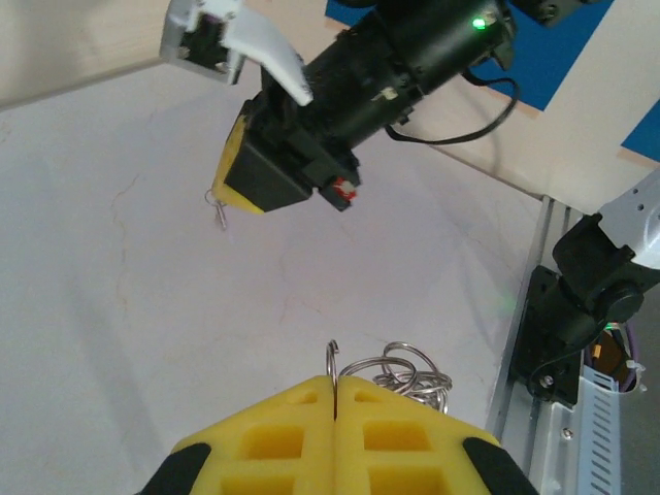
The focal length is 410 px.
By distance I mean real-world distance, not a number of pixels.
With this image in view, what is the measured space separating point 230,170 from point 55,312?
0.244 m

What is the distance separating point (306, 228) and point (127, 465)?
0.311 meters

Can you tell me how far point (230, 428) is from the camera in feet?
0.226

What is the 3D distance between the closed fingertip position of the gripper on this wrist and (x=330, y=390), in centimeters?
1.3

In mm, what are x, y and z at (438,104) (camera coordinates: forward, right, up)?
(717, 192, 252)

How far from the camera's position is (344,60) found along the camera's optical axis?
0.725 feet

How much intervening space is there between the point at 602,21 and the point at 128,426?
732 mm

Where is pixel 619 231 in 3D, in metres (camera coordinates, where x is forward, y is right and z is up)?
(0.376, 0.270, 0.014)

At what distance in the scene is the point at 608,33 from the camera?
0.553 m

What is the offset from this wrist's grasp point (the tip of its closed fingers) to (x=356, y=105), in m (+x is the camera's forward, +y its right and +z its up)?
(0.131, 0.013, 0.113)

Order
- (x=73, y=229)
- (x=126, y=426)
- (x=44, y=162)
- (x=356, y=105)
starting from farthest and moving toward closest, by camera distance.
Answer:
(x=44, y=162) > (x=73, y=229) > (x=126, y=426) > (x=356, y=105)

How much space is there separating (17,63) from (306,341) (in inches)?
22.42

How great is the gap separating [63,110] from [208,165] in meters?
0.229

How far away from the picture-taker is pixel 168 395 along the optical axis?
1.102 feet

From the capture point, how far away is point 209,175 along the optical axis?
0.544 metres

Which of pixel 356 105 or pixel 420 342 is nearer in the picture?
pixel 356 105

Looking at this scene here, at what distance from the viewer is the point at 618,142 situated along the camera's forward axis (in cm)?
61.4

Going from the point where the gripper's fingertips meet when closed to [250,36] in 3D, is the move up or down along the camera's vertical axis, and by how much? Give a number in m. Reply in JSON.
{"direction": "up", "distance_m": 0.139}

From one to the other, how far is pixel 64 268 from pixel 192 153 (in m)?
0.241

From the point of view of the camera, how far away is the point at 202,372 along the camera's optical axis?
0.356 m

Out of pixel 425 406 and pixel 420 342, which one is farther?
pixel 420 342

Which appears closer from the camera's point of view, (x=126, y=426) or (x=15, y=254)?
(x=126, y=426)

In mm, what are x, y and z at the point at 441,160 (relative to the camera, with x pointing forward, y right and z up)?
(714, 196, 152)

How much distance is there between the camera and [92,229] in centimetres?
43.8

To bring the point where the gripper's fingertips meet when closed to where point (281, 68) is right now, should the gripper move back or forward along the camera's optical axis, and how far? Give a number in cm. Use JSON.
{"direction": "forward", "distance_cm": 11.5}

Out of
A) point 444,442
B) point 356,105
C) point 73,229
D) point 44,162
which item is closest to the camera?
point 444,442

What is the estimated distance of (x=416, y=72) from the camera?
213 mm
